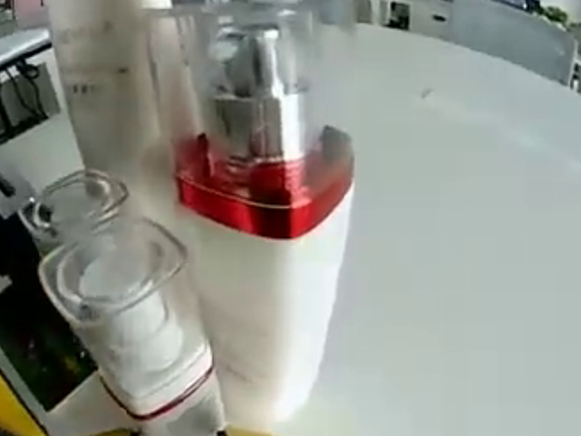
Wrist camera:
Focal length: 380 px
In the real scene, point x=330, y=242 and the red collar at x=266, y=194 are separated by 2.4 centimeters, point to point.
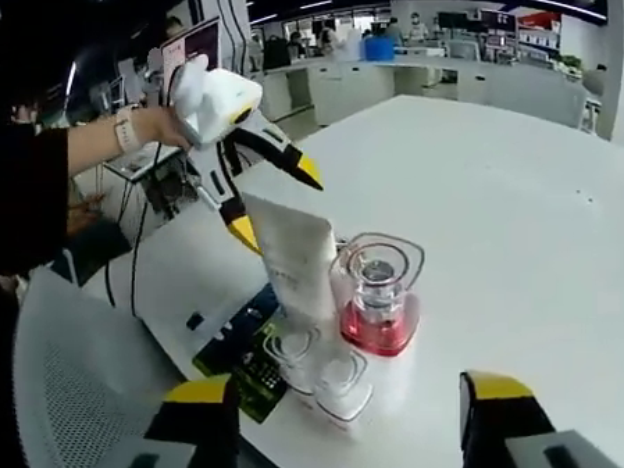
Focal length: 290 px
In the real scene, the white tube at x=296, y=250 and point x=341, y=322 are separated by 4.5 centimeters, point to point.
